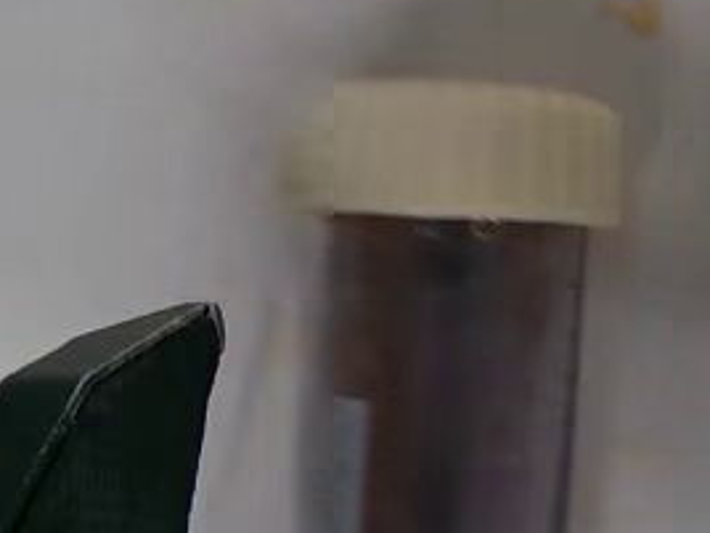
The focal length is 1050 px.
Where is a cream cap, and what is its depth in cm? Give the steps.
Location: (454, 152)
Endpoints: (451, 218), (457, 80)
Span in the image = √((457 - 451)² + (218 - 80)²) = 138 px
True span ≈ 1.3 cm
Depth = focal length · true span / span in the image = 1050 · 1.3 / 138 = 9.9 cm
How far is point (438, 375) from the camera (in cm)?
10.4
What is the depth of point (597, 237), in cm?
12.1
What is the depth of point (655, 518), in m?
0.119
